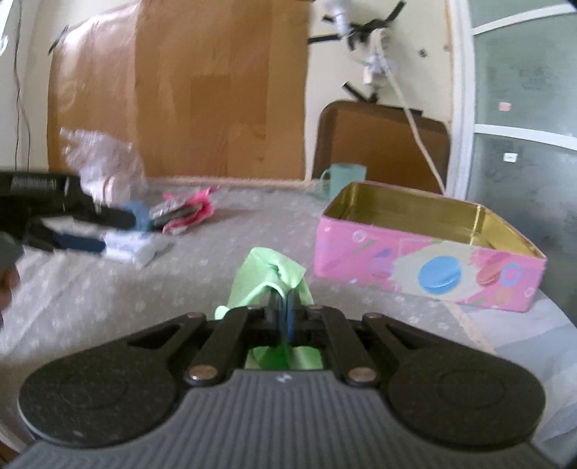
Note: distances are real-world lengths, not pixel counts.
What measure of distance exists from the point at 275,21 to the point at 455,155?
0.543m

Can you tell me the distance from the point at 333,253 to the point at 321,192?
1.128 ft

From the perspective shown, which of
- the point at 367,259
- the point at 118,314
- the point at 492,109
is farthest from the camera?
the point at 492,109

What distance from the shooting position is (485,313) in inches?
7.72

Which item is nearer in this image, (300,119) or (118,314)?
(118,314)

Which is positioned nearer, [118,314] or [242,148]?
[118,314]

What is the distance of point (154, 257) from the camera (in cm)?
31.1

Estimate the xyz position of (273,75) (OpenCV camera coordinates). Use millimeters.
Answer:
(-34, -357, 525)

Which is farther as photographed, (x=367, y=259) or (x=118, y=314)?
(x=367, y=259)

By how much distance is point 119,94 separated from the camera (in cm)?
50.0

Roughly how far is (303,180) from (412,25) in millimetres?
539

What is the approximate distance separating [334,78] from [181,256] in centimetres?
50.6

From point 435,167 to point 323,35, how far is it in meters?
0.422

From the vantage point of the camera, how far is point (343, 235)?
0.842 ft

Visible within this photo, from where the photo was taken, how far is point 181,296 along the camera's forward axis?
22.8 centimetres

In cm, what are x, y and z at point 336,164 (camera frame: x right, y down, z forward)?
(10.7, -15.4, 57.3)

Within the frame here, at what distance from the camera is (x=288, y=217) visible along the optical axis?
0.505 m

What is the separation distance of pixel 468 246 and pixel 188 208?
40.9 cm

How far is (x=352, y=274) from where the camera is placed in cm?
26.2

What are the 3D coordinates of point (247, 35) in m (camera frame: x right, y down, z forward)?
(-0.093, -0.453, 0.483)

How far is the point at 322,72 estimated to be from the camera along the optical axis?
532mm

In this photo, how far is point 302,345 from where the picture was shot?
95 millimetres

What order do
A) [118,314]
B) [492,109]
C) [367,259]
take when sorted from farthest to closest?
[492,109]
[367,259]
[118,314]
